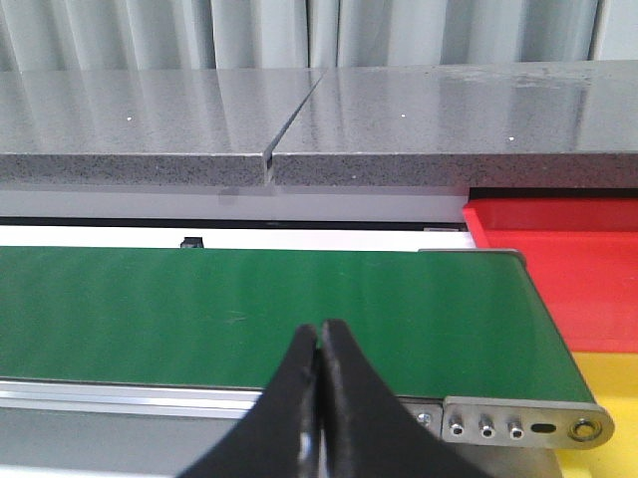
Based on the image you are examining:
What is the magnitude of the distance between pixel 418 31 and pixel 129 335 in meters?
0.957

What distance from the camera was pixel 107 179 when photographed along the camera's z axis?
573 millimetres

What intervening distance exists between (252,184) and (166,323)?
26.3 cm

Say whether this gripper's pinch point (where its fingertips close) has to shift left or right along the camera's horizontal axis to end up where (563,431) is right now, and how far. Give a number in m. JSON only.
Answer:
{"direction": "right", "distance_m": 0.120}

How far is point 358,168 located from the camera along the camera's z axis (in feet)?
1.742

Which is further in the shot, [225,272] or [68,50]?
[68,50]

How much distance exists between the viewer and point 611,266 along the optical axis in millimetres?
480

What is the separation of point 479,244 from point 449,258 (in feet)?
0.352

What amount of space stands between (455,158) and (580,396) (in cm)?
30.7

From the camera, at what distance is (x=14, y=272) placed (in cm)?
37.9

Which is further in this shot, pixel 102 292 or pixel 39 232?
pixel 39 232

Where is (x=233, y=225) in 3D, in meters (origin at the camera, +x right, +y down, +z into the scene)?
(-0.101, -0.003, 0.601)

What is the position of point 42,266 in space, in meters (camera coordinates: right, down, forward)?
(-0.213, 0.030, 0.385)

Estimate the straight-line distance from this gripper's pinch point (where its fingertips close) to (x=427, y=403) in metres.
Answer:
0.157

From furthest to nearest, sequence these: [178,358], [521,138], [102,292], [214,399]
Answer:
[521,138] > [102,292] > [178,358] > [214,399]

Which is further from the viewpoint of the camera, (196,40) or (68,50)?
(68,50)

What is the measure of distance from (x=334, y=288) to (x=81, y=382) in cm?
16.4

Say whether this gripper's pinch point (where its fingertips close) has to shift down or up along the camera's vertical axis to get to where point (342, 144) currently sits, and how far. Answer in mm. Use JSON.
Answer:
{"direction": "up", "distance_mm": 125}

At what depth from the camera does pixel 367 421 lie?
0.073 meters

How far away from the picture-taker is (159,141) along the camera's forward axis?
1.947ft

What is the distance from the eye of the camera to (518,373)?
0.265 metres

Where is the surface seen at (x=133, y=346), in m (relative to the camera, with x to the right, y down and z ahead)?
(-0.110, 0.071, 0.297)

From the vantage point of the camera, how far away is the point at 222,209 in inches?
23.32

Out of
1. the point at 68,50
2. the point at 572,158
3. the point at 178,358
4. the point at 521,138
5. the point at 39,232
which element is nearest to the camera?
the point at 178,358

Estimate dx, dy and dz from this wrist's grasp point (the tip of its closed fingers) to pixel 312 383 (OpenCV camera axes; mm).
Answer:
(-4, -5, -31)

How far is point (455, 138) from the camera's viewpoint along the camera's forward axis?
21.88 inches

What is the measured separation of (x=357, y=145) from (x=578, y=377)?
13.61 inches
